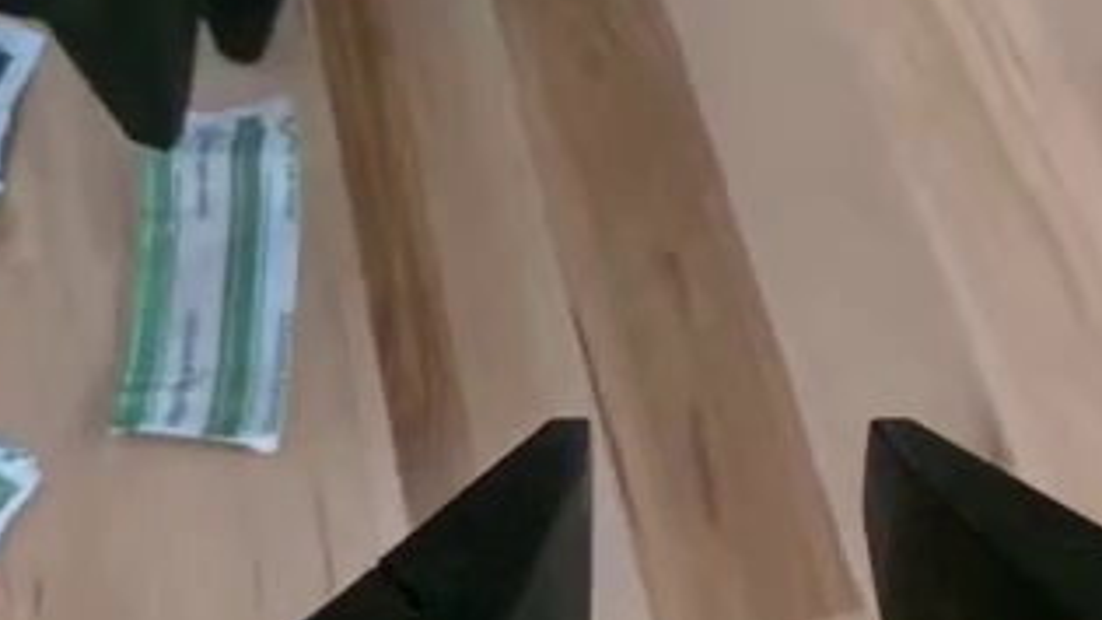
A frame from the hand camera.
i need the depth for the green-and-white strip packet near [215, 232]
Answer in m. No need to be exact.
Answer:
0.26
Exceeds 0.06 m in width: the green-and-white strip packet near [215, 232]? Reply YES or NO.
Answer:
NO
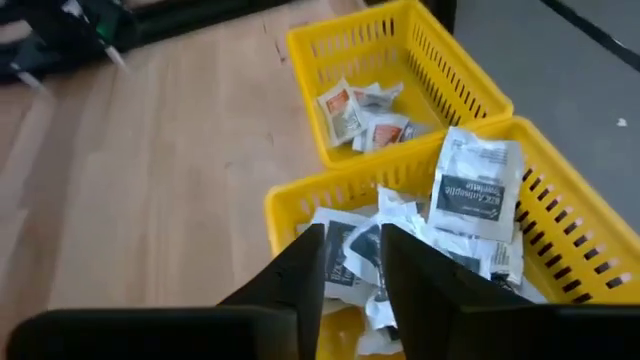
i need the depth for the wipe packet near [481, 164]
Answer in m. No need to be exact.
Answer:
0.18
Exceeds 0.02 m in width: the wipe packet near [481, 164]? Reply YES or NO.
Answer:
YES
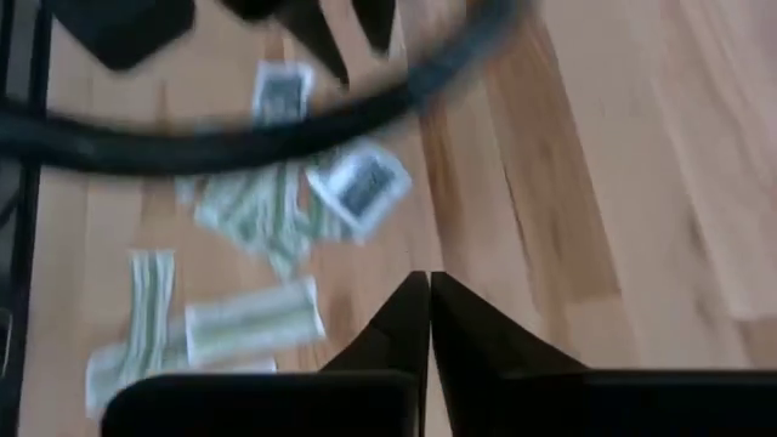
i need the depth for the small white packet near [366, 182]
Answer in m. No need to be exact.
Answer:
0.24
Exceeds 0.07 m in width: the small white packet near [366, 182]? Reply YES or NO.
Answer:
NO
